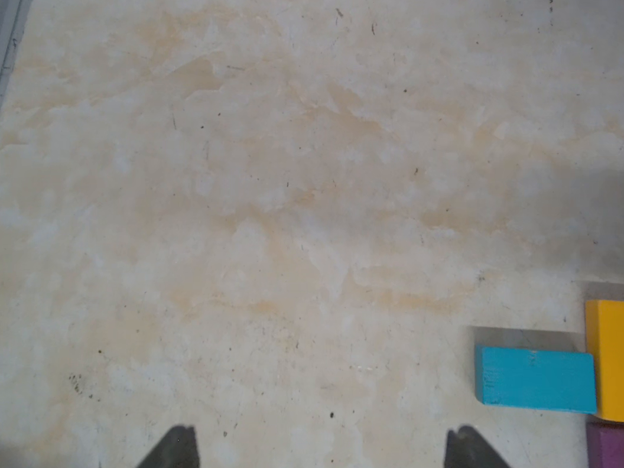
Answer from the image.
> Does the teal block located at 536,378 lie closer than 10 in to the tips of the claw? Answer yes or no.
Yes.
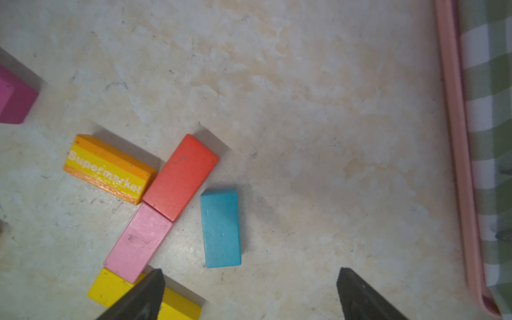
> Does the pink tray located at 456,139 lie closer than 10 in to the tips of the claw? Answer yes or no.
Yes.
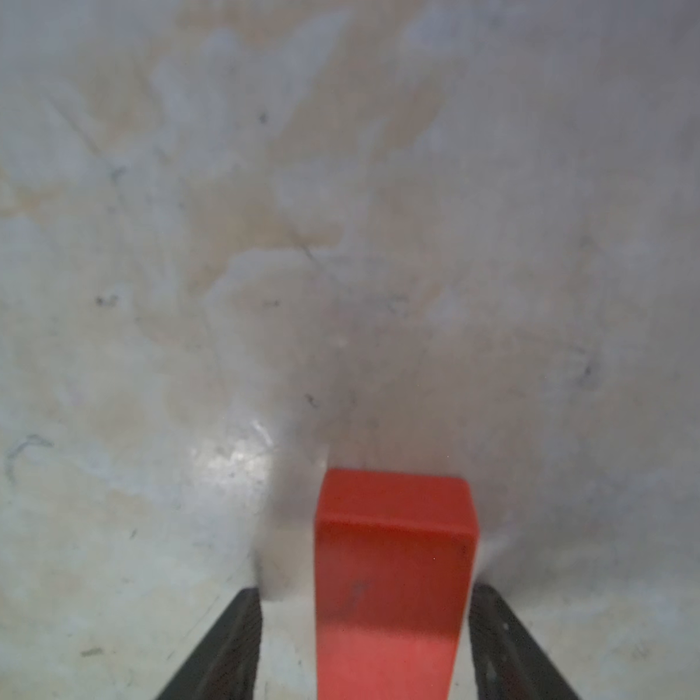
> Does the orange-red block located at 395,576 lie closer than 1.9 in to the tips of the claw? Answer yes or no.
Yes.
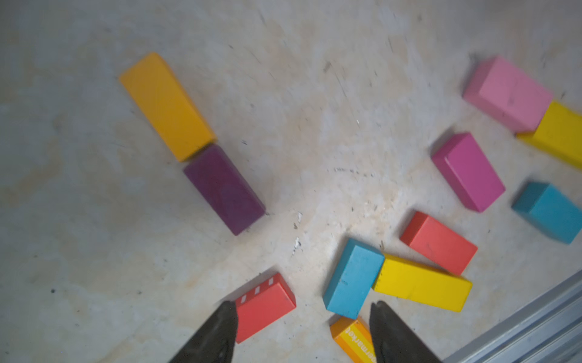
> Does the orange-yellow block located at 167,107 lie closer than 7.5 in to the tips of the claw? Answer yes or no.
Yes.
